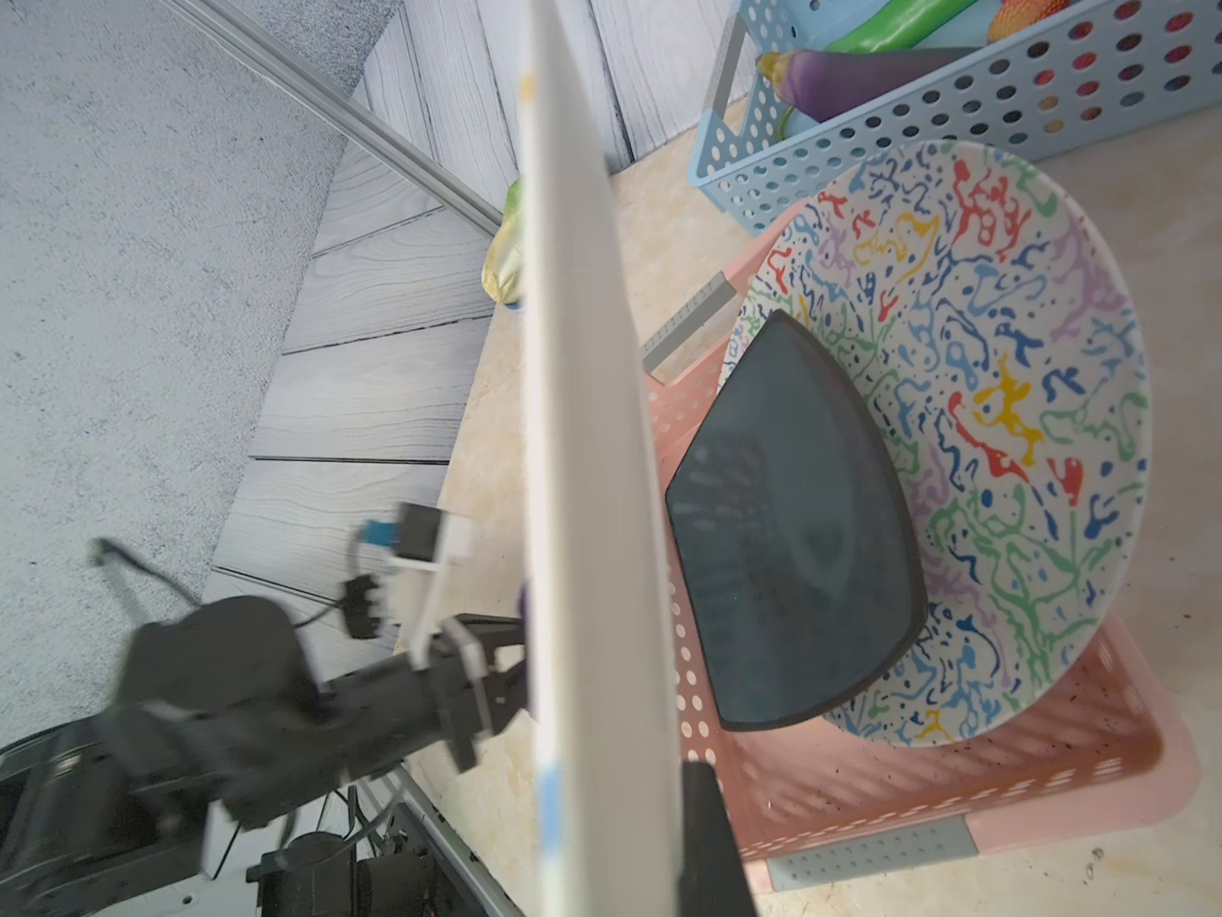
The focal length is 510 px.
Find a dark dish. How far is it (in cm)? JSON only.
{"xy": [789, 541], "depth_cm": 26.7}
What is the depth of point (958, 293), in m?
0.197
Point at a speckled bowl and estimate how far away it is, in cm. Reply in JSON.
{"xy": [1003, 356], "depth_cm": 18.1}
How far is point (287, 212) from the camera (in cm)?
61.2
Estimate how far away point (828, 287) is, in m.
0.264
